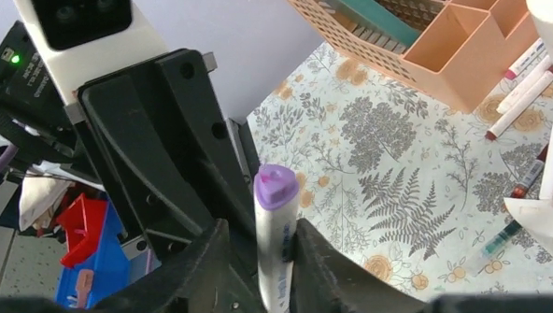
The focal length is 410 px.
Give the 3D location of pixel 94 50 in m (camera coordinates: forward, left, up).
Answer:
(0.191, 0.086, 0.050)

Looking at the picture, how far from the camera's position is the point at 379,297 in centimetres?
7.4

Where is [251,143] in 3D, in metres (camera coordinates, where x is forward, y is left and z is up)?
(0.819, 0.051, 0.026)

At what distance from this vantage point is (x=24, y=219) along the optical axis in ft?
3.232

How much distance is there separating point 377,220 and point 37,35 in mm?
438

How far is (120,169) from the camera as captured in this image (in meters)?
0.190

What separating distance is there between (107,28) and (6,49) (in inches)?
3.13

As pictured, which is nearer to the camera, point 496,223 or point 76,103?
point 76,103

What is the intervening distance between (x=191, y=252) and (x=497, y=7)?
1.583 ft

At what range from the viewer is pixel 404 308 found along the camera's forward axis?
0.227 ft

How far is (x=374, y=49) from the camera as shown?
1.870ft

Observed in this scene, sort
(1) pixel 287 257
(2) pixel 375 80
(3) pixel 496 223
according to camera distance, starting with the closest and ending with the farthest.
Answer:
(1) pixel 287 257 < (3) pixel 496 223 < (2) pixel 375 80

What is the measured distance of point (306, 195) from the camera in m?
0.633

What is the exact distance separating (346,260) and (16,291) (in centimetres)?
265.6

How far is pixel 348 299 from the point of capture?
0.238 feet

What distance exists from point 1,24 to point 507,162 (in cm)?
78.9

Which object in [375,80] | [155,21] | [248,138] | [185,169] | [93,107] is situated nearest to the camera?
[93,107]

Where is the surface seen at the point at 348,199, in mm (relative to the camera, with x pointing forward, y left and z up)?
(571, -101, -61)

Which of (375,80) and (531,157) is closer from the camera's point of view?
(531,157)

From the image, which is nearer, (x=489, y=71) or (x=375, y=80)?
(x=489, y=71)

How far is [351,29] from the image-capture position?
1.905 ft

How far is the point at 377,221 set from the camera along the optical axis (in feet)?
1.707

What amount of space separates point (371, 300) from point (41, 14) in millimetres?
171
